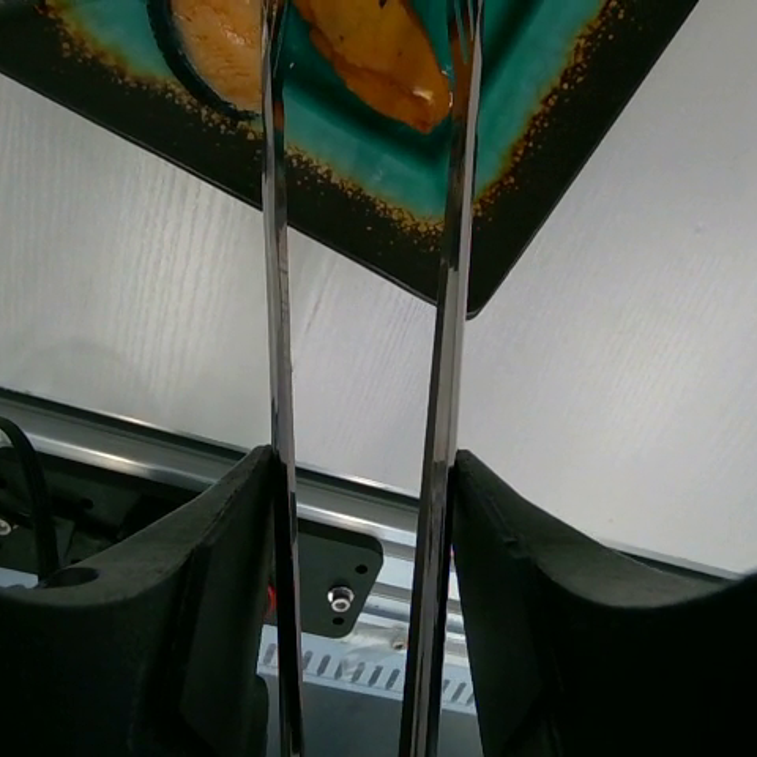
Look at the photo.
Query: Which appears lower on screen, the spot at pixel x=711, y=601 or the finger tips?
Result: The spot at pixel x=711, y=601 is lower in the camera image.
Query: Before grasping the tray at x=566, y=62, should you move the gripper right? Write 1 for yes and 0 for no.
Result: 1
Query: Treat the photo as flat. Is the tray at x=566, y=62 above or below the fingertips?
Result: The tray at x=566, y=62 appears above the fingertips in the photo.
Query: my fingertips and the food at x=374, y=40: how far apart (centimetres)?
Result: Distance is 14.8 centimetres.
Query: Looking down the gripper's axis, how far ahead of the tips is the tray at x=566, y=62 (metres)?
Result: 0.140 metres along the approach axis.
